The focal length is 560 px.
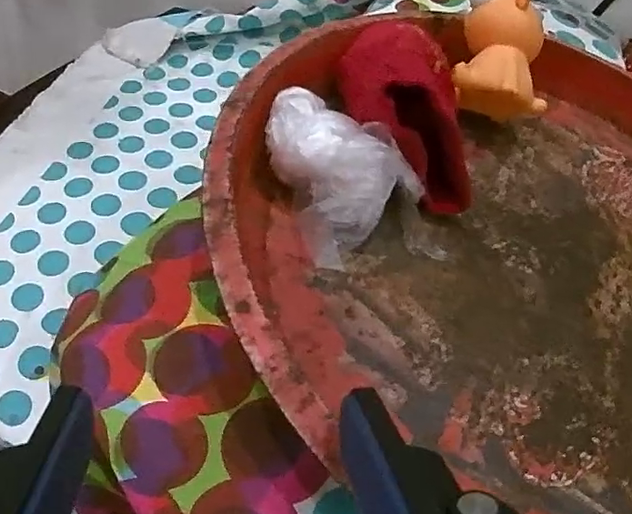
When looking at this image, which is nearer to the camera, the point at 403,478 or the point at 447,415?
the point at 403,478

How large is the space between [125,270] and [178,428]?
2.87 inches

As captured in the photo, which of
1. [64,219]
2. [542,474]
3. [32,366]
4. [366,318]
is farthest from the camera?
[64,219]

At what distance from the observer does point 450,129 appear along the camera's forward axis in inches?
8.55

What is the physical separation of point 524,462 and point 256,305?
0.109 m

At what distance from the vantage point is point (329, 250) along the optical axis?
214 millimetres

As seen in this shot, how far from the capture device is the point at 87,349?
7.08 inches

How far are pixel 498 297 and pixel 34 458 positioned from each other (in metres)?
0.189

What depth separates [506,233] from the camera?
0.819 ft

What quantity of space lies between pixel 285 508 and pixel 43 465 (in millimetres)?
93

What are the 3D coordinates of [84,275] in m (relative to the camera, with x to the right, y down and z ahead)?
(-0.165, 0.014, 0.374)

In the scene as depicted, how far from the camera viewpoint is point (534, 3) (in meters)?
0.395

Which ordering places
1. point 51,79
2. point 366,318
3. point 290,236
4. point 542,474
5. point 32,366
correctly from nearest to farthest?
point 542,474 → point 366,318 → point 290,236 → point 32,366 → point 51,79

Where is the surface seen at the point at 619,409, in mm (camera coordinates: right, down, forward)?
(125, 60, 196)

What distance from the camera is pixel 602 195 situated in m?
0.284

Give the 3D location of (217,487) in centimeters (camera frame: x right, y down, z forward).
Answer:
(-2.8, 7.0, 15.7)

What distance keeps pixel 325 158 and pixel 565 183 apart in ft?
0.503

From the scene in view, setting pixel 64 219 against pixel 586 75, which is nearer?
pixel 586 75

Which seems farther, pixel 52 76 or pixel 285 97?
pixel 52 76

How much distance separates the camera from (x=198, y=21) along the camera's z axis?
1.832ft

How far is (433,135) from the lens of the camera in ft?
0.733

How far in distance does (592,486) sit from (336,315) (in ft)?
0.385

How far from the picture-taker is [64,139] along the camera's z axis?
468 millimetres
